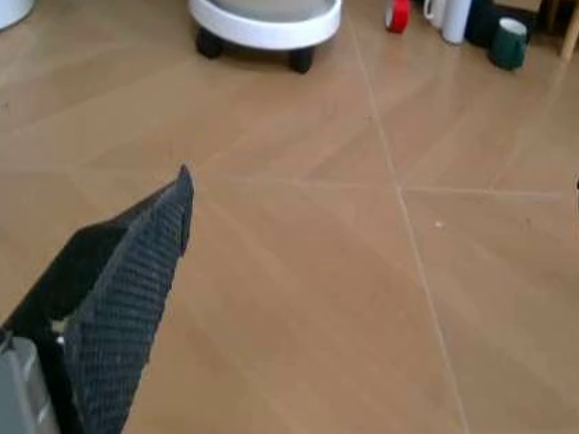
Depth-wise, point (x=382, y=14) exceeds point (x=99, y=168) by 589 mm.
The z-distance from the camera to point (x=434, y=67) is 1212 mm.
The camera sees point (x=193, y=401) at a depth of 576 mm.
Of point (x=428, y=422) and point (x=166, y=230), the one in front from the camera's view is point (x=166, y=230).
